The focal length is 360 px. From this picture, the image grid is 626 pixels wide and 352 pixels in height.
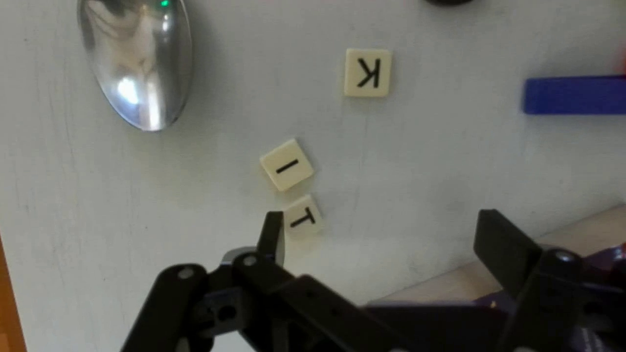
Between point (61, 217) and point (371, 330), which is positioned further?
point (61, 217)

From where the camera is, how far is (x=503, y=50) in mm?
148

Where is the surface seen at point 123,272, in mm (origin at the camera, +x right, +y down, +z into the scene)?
(-97, 47, 182)

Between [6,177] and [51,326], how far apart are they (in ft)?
0.281

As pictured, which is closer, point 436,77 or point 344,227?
point 436,77

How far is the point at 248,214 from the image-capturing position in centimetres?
17.2

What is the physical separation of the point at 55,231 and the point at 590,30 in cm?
25.3

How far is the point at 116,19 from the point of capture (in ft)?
0.400

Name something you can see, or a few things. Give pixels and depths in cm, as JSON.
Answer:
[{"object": "book", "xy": [459, 285], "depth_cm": 17.2}, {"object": "spoon", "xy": [140, 58], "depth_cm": 12.5}]

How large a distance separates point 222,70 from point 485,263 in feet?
0.451

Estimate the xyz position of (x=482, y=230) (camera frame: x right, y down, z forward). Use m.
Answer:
(0.072, 0.022, 0.154)

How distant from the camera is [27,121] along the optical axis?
0.154 meters

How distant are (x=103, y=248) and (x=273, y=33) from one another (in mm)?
131

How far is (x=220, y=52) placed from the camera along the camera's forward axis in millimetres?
145

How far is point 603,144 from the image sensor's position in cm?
16.4

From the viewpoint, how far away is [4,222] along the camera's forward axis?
17.0 cm

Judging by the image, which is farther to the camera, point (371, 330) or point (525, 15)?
point (525, 15)

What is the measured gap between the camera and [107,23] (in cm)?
12.2
